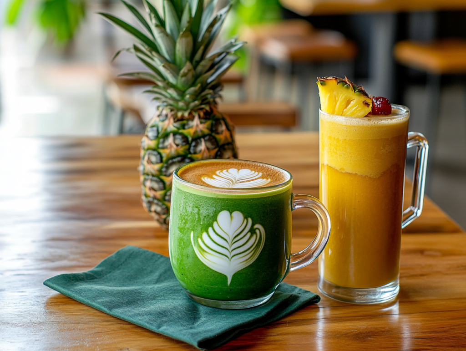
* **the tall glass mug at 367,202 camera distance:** 60.3 centimeters.
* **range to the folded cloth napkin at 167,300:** 60.7 centimeters.
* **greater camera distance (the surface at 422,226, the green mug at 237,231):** The surface at 422,226.
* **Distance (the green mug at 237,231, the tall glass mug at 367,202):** 10.8 centimeters.
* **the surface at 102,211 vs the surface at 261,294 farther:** The surface at 102,211.
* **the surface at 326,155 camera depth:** 61.4 centimeters.
